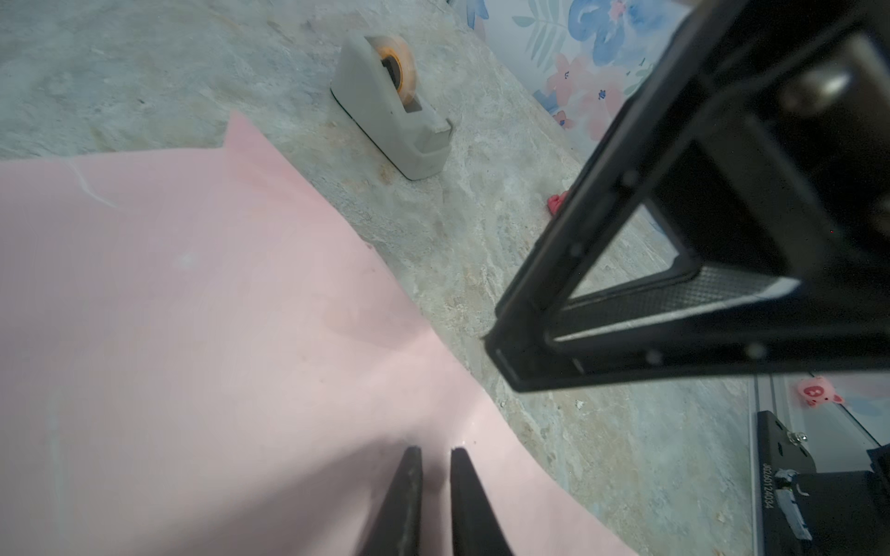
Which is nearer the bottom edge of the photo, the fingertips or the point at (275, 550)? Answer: The point at (275, 550).
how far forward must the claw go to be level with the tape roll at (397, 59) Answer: 23.6 centimetres.
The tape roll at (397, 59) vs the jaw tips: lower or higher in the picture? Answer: Higher.
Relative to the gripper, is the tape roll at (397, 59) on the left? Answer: Yes.
